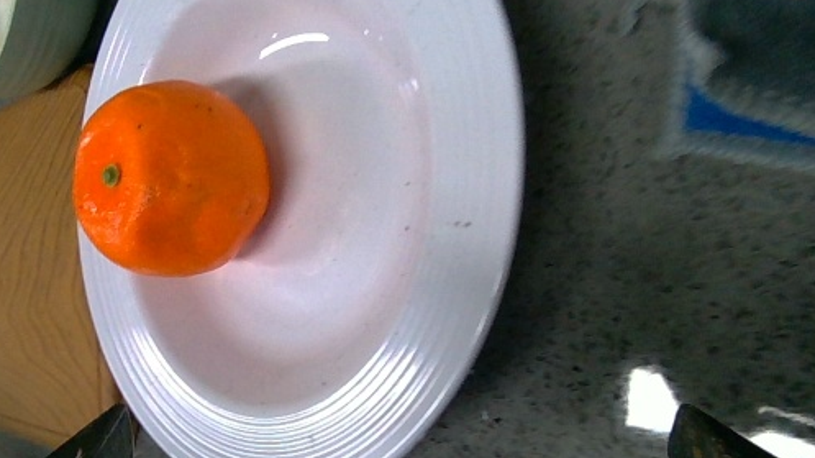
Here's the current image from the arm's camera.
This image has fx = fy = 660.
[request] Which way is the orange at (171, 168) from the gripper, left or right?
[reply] Left, as far as I can tell.
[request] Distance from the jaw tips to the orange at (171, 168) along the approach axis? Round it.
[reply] 5 in in the pointing direction.
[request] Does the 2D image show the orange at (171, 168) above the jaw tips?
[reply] Yes.
